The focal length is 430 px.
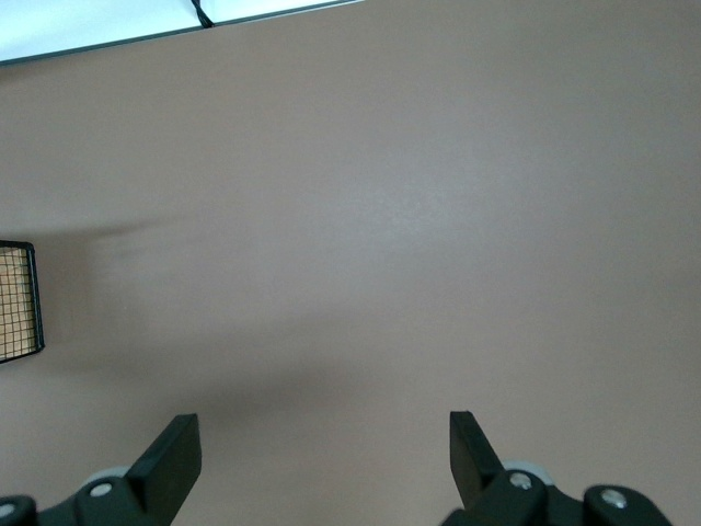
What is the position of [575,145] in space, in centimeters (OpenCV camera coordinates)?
(31.9, -17.1, 60.3)

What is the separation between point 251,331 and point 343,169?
267mm

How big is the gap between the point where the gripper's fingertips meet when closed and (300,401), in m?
0.472

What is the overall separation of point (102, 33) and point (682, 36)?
0.826 meters

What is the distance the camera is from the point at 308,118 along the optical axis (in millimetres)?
603

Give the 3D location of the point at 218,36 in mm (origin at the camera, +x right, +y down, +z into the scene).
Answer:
(-193, -326, 601)

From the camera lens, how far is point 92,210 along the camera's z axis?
0.604m

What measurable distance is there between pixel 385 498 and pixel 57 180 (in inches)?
25.96

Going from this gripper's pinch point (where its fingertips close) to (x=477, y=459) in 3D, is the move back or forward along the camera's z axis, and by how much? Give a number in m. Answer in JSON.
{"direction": "back", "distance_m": 0.048}

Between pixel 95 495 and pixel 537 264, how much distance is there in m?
0.605

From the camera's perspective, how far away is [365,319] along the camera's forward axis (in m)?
0.609

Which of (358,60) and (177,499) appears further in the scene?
(358,60)

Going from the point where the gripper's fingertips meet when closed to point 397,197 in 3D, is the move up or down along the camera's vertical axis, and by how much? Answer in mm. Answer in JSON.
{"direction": "up", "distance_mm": 155}

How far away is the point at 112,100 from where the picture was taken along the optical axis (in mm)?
602

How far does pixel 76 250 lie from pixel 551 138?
70.1 centimetres

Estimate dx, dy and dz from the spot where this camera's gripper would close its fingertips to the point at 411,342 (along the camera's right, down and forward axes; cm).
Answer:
(9.4, 5.2, 44.5)

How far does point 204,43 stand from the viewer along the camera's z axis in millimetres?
601

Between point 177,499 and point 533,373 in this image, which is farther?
point 533,373

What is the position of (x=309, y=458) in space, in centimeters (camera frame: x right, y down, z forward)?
(-6.4, 28.1, 61.2)

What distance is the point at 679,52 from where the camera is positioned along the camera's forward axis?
1.968 ft

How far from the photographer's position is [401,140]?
60.3 centimetres

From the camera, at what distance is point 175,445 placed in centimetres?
12.9

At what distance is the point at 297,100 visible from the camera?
602 mm

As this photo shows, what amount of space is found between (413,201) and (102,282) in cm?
46.2

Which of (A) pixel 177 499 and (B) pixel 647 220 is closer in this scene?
(A) pixel 177 499
